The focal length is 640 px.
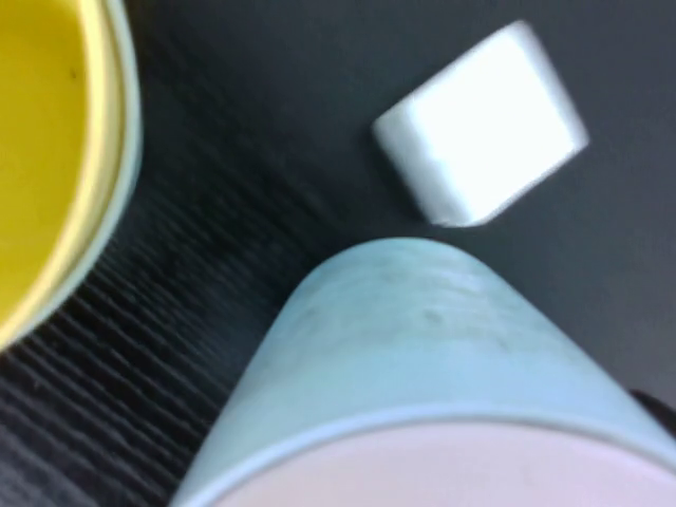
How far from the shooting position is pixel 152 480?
0.682ft

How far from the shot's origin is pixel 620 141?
23.5 centimetres

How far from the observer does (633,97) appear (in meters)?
0.23

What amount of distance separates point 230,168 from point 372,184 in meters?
0.05

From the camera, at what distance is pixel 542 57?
225mm

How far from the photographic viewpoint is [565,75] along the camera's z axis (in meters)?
0.23

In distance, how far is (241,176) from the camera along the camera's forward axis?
0.675ft

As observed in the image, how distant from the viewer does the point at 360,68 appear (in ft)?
0.69

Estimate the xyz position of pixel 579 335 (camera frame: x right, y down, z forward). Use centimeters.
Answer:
(9.3, 2.8, 23.9)

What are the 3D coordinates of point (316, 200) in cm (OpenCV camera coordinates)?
(-0.4, -2.0, 21.1)

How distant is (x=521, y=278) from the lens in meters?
0.23

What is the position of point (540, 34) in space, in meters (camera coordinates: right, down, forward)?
(0.073, -0.079, 0.223)

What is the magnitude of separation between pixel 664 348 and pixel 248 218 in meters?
0.17

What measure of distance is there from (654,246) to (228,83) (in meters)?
0.17

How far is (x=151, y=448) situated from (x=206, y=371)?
30 millimetres

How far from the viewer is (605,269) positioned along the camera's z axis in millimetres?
239
